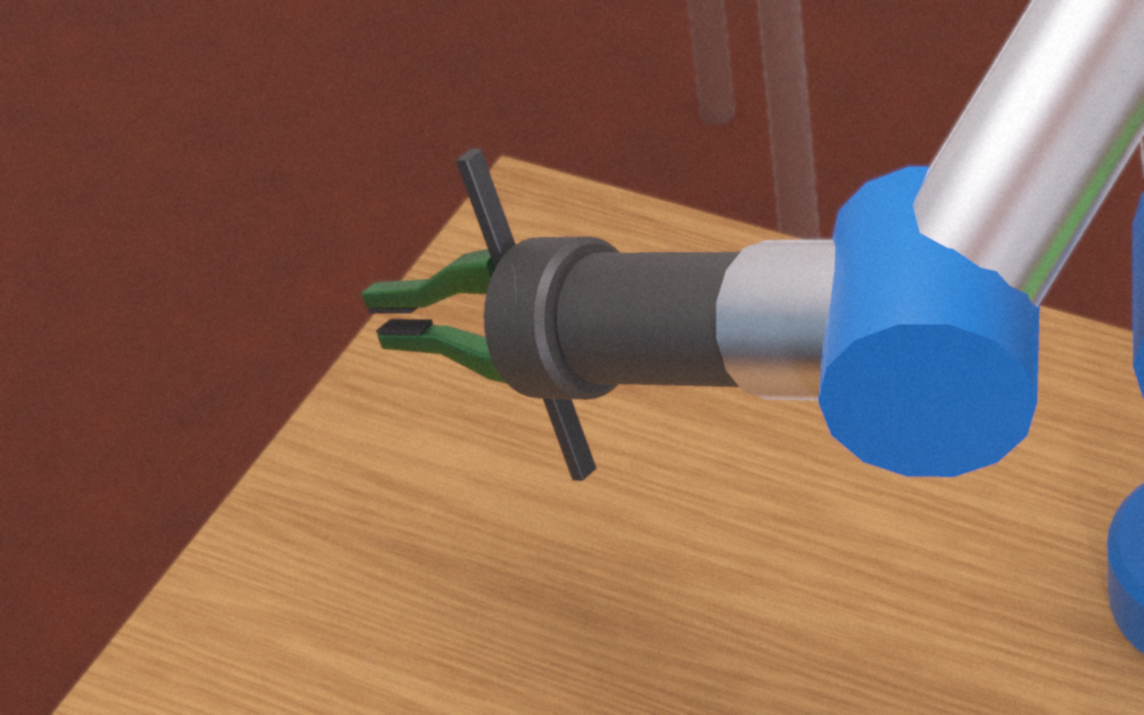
How much distance separates the camera from the spot at pixel (231, 610)? [m] About 1.6 m
whether the spot at pixel (974, 77) is farther from the viewer than the spot at pixel (563, 441)
Yes or no? Yes
Please determine how far apart the spot at pixel (1009, 340) and the spot at pixel (974, 77) are. [m] About 1.9 m
please estimate depth for the spot at pixel (1009, 340)
[m] About 1.2 m
